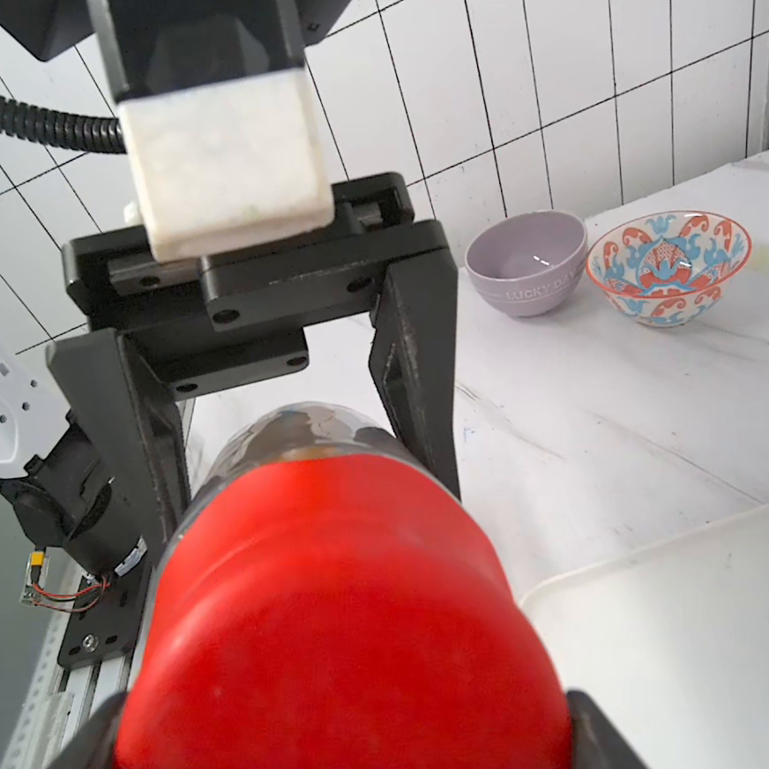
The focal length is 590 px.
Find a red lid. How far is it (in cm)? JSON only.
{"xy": [341, 750], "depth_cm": 7.6}
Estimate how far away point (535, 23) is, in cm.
59.8
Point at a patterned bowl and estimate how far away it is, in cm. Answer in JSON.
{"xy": [664, 261], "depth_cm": 54.3}
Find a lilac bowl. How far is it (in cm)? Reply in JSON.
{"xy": [523, 287], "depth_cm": 53.5}
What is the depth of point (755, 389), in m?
0.440
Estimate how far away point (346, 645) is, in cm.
7.4
